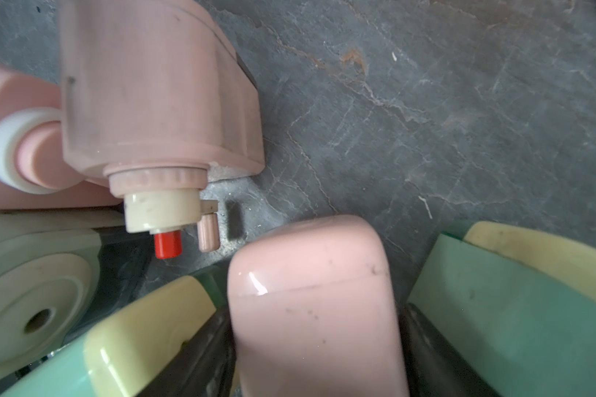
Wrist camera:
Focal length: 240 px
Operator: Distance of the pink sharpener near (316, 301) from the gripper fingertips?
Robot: 2.8 cm.
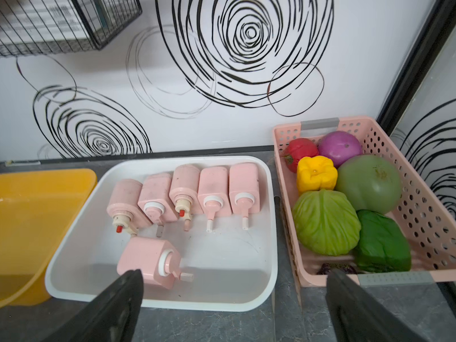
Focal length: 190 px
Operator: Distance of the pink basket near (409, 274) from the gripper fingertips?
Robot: 24.7 cm.
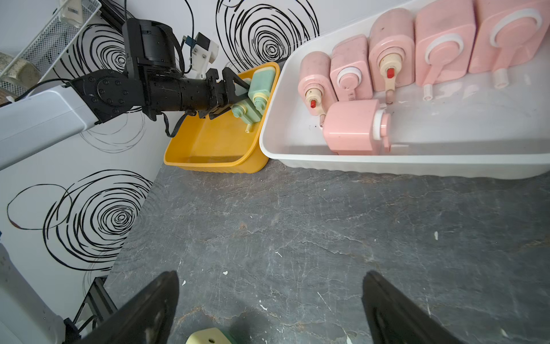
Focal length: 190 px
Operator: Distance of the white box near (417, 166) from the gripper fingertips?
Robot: 19.8 cm.
